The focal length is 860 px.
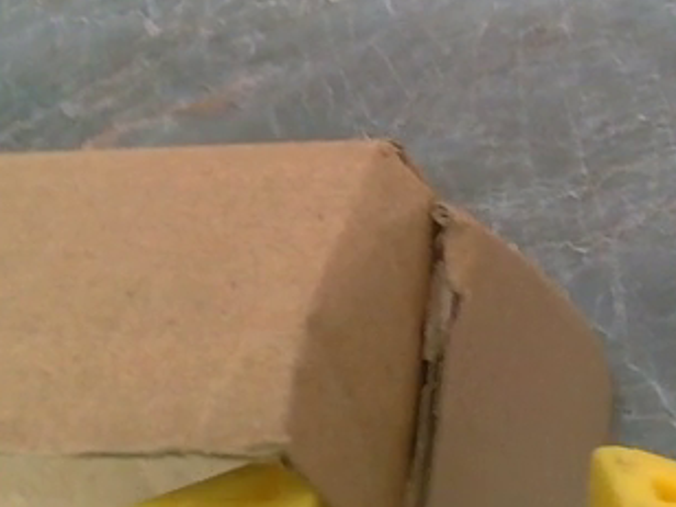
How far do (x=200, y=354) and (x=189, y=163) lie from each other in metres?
0.032

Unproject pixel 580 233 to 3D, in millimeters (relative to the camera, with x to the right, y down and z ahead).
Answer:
(78, -6, 269)

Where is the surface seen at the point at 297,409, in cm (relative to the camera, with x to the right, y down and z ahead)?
(-0.3, 1.4, 7.9)

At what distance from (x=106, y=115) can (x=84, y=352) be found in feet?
0.960

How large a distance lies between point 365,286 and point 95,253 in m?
0.032

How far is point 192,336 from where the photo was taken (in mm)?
88

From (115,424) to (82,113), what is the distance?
31.2 cm

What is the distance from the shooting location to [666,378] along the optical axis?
0.795 ft

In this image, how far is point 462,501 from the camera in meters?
0.106

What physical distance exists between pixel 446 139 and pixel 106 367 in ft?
0.741

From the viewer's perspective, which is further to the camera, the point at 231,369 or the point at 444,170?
the point at 444,170

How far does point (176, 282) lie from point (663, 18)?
246 millimetres

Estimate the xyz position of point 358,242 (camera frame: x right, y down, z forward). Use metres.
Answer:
(0.002, -0.001, 0.092)

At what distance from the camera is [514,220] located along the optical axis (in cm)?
27.9

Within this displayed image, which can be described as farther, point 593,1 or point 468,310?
point 593,1

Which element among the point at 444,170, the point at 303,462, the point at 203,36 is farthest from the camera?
the point at 203,36

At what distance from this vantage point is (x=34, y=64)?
0.398 metres

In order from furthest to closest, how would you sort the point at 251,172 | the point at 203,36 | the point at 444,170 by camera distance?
the point at 203,36 → the point at 444,170 → the point at 251,172

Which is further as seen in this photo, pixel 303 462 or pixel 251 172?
pixel 251 172

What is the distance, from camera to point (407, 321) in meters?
0.097

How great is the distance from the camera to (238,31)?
0.359 metres

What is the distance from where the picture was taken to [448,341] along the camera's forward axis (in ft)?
0.328

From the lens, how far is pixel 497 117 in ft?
0.970
